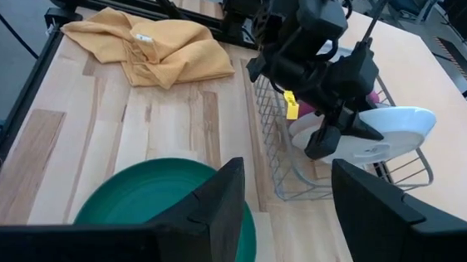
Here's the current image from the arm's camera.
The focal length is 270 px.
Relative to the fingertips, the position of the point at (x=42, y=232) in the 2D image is lower.
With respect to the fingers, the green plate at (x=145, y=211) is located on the left.
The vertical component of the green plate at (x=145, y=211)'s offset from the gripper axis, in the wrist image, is 21 cm down.
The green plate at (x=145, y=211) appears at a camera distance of 41 cm.
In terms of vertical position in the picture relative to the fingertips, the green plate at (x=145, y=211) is further down.
